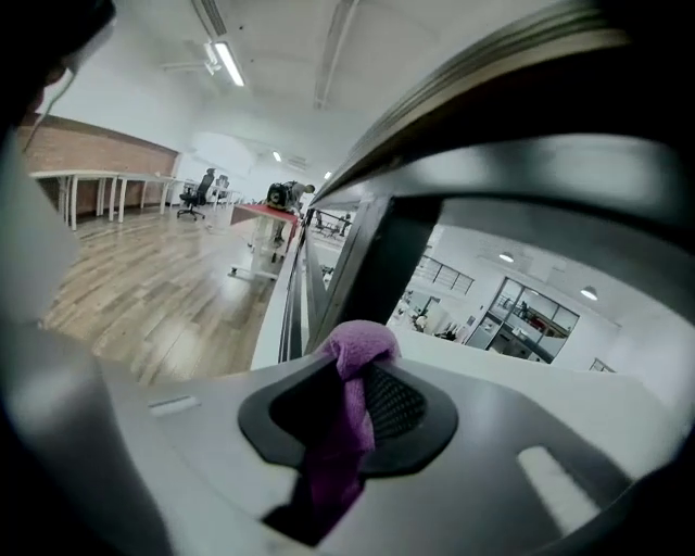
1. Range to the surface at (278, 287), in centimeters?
153.6
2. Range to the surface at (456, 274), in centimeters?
615.4
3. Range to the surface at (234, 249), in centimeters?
221.5
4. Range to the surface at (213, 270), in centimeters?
148.5
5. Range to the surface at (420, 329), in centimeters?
779.5
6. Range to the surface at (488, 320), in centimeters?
574.6
